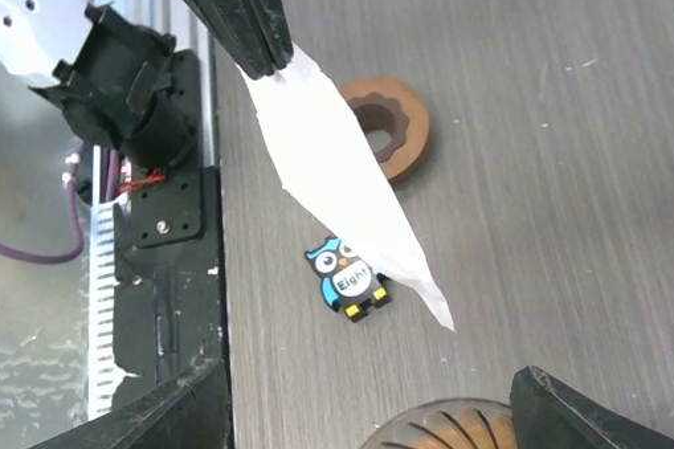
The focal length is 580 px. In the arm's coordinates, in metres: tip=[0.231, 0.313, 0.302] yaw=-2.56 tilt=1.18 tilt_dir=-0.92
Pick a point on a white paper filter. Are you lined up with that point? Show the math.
White paper filter: at (322, 155)
Going straight down, the gripper lands at: (411, 417)
Gap right in the image ~ -0.017 m
Gap up in the image ~ 0.073 m
Image right, in the arm's axes = (cos(yaw), sin(yaw)) = (cos(-2.56), sin(-2.56)) = (-0.836, -0.549)
Image up, in the arm's axes = (-sin(yaw), cos(yaw)) = (0.549, -0.836)
Move = gap right * image right + gap up * image up = -0.017 * (-0.836, -0.549) + 0.073 * (0.549, -0.836) = (0.054, -0.052) m
New position = tip + move = (0.231, 0.313) + (0.054, -0.052) = (0.285, 0.261) m
Length of the move = sqrt(0.054**2 + (-0.052)**2) = 0.075 m
Lined up (within 0.02 m)? 0.075 >= 0.02, so no
